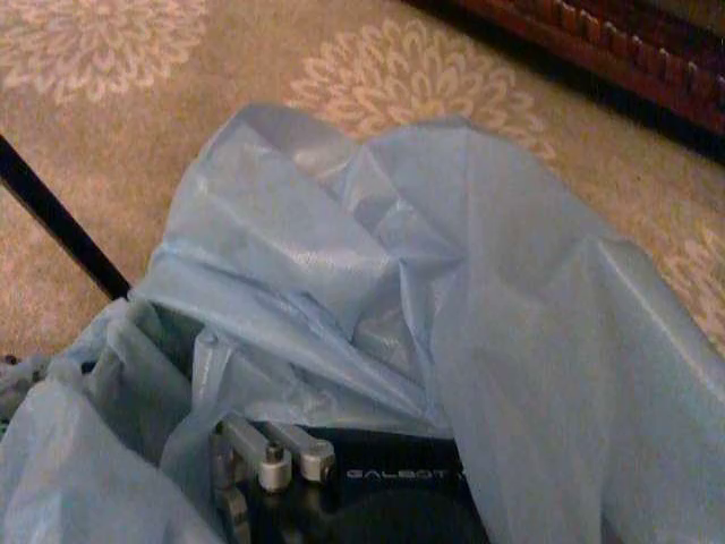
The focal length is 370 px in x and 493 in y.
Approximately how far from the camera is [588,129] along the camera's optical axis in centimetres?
64.8

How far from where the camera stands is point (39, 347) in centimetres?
39.2

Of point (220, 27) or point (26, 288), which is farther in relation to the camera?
point (220, 27)

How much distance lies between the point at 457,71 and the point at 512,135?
0.138 meters

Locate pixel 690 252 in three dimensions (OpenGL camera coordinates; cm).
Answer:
(50.3, 2.8, -57.1)

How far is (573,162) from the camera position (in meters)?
0.613

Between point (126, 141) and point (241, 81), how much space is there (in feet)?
0.606

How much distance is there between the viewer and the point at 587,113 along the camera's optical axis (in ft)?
2.176

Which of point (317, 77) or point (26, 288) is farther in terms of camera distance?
point (317, 77)

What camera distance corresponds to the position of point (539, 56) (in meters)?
0.709

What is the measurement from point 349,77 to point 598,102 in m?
0.462

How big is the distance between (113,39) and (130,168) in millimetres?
217

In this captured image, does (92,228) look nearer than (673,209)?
Yes

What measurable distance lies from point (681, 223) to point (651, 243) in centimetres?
7.4

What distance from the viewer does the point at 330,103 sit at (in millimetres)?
599

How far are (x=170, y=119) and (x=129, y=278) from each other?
0.206 meters

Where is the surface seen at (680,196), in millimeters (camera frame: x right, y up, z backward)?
(522, 99, -612)

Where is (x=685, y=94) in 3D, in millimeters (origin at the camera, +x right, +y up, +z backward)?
(477, 204, -550)

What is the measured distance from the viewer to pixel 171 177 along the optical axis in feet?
1.649

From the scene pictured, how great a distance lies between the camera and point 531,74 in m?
0.688

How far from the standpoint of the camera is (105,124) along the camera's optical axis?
522 millimetres
